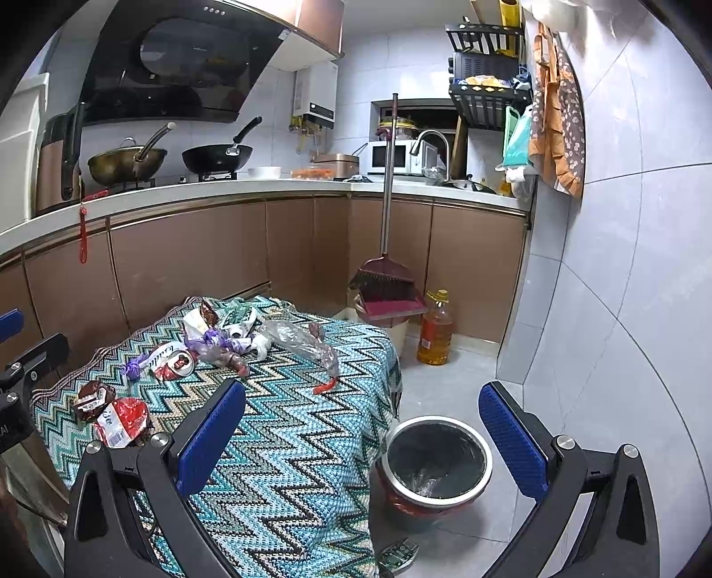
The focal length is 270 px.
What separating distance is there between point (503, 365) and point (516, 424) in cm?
122.7

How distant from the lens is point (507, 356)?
3.605 feet

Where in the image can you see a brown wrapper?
(91, 400)

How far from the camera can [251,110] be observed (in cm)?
122.4

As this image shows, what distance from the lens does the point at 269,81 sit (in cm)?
123.5

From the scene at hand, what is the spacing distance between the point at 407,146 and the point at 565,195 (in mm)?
1164

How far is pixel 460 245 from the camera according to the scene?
1212mm

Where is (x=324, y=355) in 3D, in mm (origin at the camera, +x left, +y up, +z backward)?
(65, -89, -457)

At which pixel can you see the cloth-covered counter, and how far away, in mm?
(289, 445), 301 mm

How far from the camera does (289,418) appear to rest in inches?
13.62

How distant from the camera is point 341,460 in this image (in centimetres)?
29.0

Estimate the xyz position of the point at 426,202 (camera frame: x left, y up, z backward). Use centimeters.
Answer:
(-30.3, 48.0, -121.6)

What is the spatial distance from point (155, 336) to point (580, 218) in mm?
1248

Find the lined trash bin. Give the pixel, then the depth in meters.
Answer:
(438, 467), 0.619 meters

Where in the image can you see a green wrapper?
(398, 554)

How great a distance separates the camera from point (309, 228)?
45.65 inches

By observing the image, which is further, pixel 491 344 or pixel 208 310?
pixel 491 344

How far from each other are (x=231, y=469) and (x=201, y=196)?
0.709m

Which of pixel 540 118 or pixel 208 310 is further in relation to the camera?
pixel 540 118

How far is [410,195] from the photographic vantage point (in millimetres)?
1238

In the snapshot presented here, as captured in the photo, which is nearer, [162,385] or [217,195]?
[162,385]
